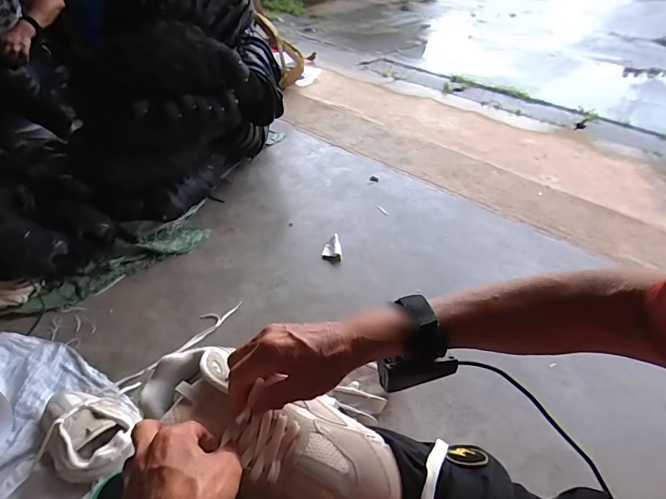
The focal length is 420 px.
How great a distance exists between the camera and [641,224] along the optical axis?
5.655 ft

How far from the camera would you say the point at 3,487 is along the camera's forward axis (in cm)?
85.3

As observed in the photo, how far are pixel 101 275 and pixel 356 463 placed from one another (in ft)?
4.21

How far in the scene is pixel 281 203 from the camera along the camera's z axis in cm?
181.2

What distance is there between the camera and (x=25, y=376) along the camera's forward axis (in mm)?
1053

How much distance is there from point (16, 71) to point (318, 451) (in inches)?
69.86

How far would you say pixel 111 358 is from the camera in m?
1.15

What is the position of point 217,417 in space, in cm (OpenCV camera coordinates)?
(-10.7, 15.6, 38.7)

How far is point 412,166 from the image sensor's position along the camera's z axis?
82.73 inches

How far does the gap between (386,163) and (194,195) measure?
995 mm

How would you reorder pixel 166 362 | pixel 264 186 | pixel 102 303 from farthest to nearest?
pixel 264 186, pixel 102 303, pixel 166 362

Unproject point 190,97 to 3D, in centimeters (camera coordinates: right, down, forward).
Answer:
(-46.7, -49.6, 135.8)

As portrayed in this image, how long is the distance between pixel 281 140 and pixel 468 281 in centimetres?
127.2

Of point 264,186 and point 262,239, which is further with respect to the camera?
point 264,186

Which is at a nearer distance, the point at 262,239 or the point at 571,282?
the point at 571,282

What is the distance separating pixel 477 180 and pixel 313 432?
5.940ft

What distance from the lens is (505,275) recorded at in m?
1.49

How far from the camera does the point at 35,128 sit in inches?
71.22

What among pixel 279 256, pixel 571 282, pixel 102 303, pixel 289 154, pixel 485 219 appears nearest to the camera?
pixel 571 282

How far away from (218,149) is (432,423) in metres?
1.34

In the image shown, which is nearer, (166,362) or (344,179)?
(166,362)

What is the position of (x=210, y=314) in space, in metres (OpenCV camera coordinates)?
(-0.370, 0.196, 1.257)

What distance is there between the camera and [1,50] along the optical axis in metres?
1.42
